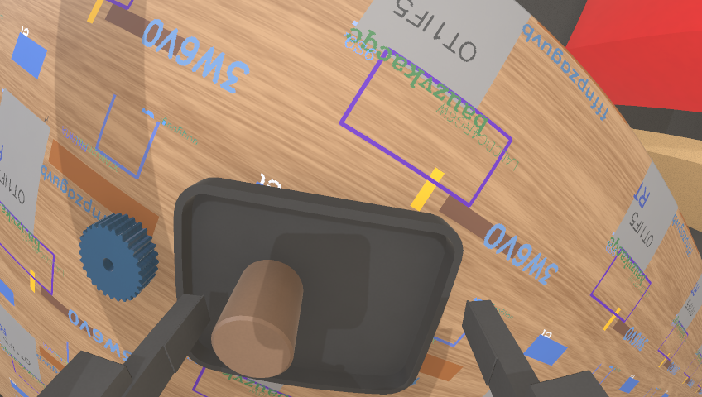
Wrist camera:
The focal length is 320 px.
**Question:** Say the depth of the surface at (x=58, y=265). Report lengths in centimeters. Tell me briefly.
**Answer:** The surface at (x=58, y=265) sits 13.3 centimeters from the camera.

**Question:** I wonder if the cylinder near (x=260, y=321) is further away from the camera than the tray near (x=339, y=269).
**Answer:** no

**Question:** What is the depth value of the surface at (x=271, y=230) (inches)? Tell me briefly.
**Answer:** The surface at (x=271, y=230) is at a depth of 5.1 inches.

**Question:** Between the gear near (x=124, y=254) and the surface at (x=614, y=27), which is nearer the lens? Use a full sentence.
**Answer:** Comparing the surface at (x=614, y=27) with the gear near (x=124, y=254), the nearer to the camera is the gear near (x=124, y=254).

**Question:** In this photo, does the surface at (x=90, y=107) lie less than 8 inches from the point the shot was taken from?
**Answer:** yes

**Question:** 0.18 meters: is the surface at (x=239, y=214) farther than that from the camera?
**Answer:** no

